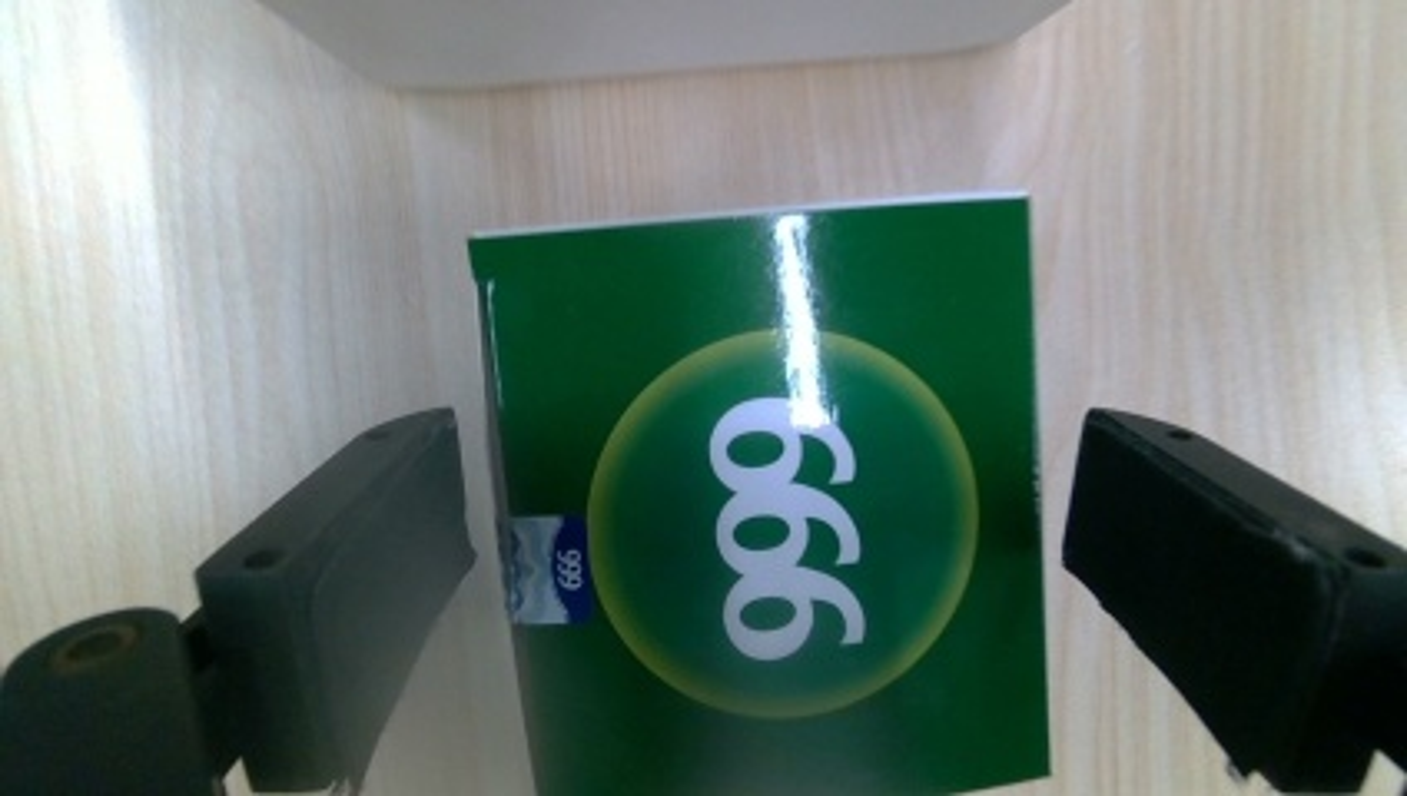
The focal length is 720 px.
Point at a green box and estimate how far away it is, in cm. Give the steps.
Location: (764, 366)
Edge pixels: (501, 521), (1038, 490)
Span in pixels = √((1038 − 501)² + (521 − 490)²) = 538 px
Actual span ≈ 7.6 cm
Depth = focal length × actual span ÷ span in pixels = 720 × 7.6 ÷ 538 = 10.2 cm
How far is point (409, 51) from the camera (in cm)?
13.8
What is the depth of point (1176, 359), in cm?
18.3
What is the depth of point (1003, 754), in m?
0.11
